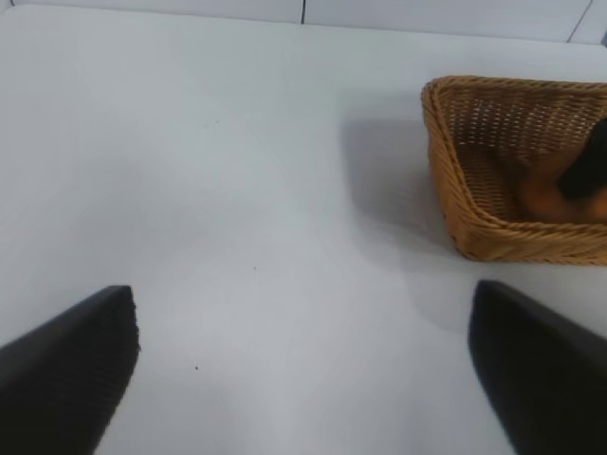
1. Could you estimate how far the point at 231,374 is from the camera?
369 millimetres from the camera.
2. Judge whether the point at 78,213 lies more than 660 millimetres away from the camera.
No
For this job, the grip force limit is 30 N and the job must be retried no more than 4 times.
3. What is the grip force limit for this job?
30 N
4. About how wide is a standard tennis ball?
A standard tennis ball is about 6.7 centimetres in diameter.
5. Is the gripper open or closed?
Open
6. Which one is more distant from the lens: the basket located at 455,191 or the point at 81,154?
The point at 81,154 is further.
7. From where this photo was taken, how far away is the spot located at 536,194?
Depth: 467 millimetres.
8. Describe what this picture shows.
A brown wicker basket holding orange-brown and black items sits at the right of a white surface, with two dark, blurry gripper fingers at the lower edges.
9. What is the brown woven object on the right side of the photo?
A wicker basket
